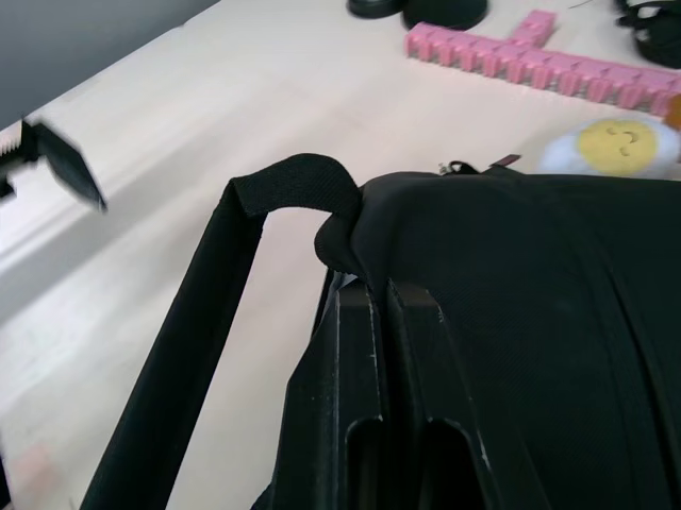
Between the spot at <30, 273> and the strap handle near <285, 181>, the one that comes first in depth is the strap handle near <285, 181>.
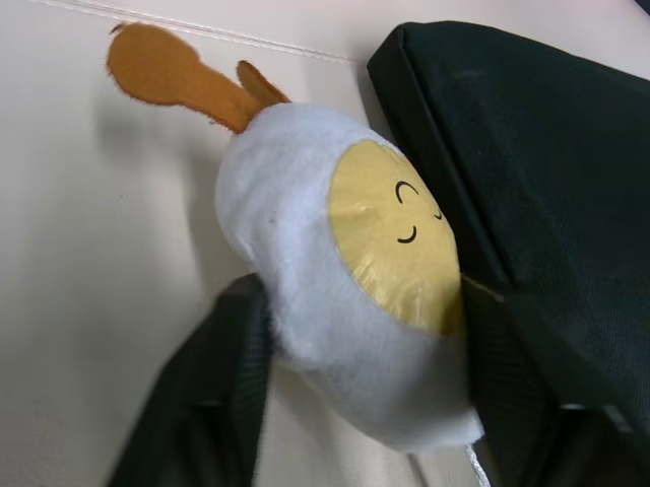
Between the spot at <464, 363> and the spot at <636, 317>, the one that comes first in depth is the spot at <464, 363>.
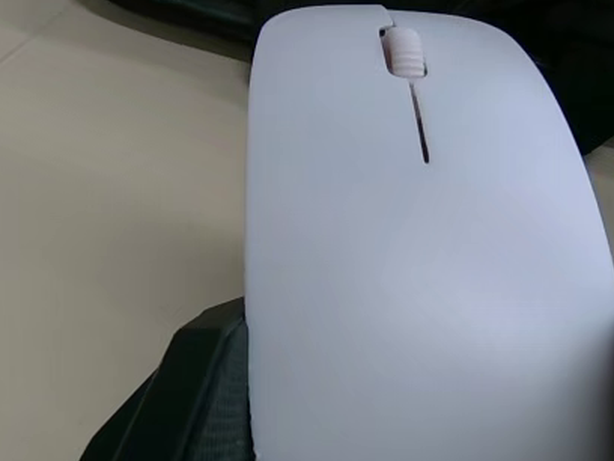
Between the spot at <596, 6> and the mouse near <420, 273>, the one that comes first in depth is the mouse near <420, 273>.
